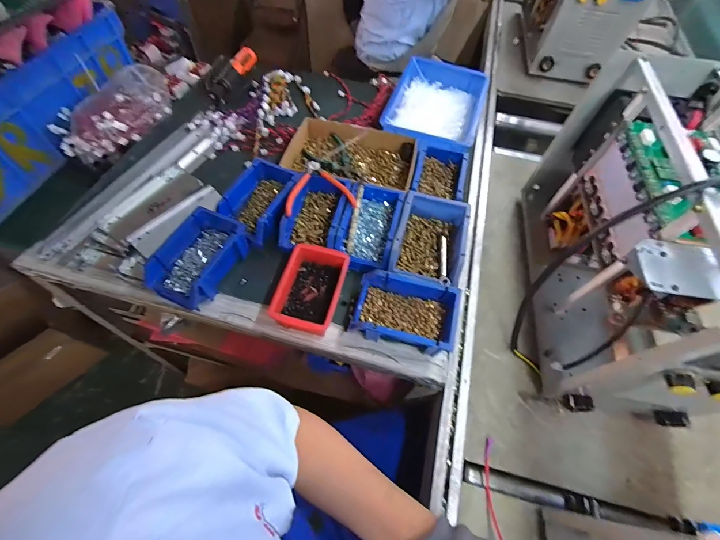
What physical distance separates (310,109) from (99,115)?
1.541 ft

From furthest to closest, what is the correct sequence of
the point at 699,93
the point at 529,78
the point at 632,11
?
the point at 529,78 > the point at 632,11 > the point at 699,93

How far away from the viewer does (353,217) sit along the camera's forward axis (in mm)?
609

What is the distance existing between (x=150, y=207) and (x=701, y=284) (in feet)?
2.681

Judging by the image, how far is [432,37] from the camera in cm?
110.1

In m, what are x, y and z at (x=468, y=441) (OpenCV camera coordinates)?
(0.166, 0.264, 0.504)

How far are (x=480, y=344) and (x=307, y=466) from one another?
345 millimetres

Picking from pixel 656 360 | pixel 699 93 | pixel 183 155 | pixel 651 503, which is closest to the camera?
pixel 656 360

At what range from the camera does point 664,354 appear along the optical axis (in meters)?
0.331

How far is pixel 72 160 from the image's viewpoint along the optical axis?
0.788 metres

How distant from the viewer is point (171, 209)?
60.7cm

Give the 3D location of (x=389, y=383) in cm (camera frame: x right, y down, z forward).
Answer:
(6.5, 24.9, 72.1)

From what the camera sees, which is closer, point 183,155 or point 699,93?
point 699,93

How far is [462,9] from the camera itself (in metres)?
1.292

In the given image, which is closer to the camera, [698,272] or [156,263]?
[698,272]

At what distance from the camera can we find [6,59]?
0.626 meters

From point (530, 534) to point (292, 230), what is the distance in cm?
59.2

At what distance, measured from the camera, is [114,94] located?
0.726 metres

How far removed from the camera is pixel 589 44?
35.03 inches

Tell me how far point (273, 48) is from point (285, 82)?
1128 millimetres

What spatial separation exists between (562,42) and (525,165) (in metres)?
0.402

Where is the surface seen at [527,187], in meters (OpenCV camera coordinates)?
(0.370, -0.183, 0.724)

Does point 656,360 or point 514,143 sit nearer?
point 656,360
